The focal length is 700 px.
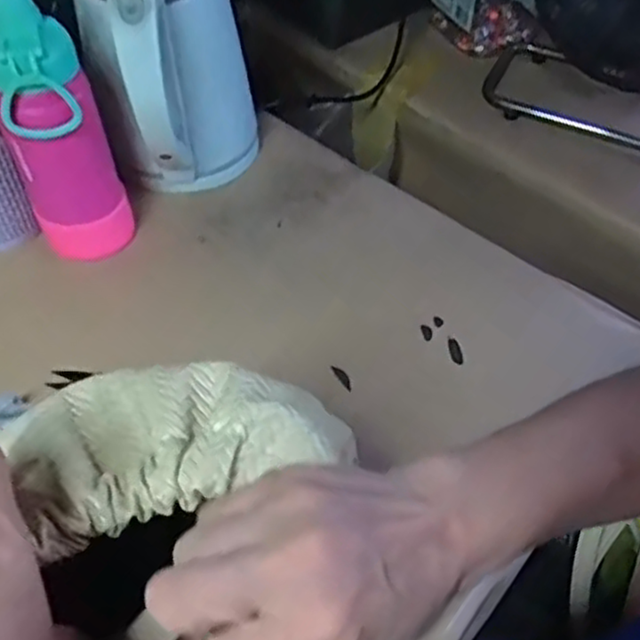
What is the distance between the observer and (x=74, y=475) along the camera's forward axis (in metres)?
0.305

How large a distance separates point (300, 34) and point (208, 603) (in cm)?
89.6

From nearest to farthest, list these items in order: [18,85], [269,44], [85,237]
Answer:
1. [18,85]
2. [85,237]
3. [269,44]

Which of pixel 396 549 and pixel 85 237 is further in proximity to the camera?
pixel 85 237

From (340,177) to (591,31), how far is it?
0.345 metres

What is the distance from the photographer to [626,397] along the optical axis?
32.5 centimetres

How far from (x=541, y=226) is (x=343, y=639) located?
0.690 meters

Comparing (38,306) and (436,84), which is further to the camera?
(436,84)

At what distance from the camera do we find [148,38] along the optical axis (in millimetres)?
570

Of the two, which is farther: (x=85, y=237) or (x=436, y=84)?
(x=436, y=84)

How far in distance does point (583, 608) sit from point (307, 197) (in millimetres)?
473

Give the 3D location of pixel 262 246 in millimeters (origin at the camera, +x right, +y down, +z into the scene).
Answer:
(-53, -69, 703)

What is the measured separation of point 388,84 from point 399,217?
0.259m

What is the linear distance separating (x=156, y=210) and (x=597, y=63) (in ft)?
1.779

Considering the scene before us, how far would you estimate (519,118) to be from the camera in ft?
2.773

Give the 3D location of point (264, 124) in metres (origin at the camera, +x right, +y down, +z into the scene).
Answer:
(-0.056, -0.208, 0.801)

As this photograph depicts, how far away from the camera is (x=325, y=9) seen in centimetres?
92.1

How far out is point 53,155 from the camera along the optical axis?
1.995ft

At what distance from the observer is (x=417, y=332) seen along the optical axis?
601mm

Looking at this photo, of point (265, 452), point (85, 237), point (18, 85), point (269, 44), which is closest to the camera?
point (265, 452)

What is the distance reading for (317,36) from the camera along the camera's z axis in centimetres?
95.8

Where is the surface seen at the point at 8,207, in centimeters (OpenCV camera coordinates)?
(-26.3, -9.3, 65.0)

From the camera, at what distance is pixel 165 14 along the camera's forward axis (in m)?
0.615
